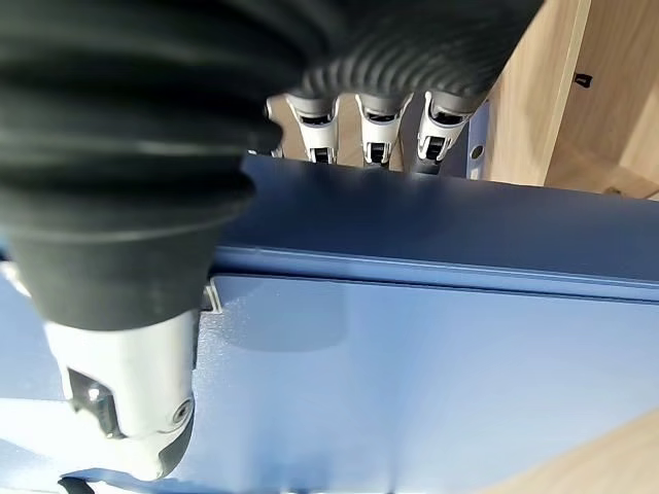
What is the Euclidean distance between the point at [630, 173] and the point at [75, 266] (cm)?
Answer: 99 cm
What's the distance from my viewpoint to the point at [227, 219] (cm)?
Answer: 6 cm
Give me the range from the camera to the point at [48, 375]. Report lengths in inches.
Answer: 5 in
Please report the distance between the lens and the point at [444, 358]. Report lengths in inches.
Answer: 5 in
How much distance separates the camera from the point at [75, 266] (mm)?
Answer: 53 mm
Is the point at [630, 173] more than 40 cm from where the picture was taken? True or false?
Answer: true
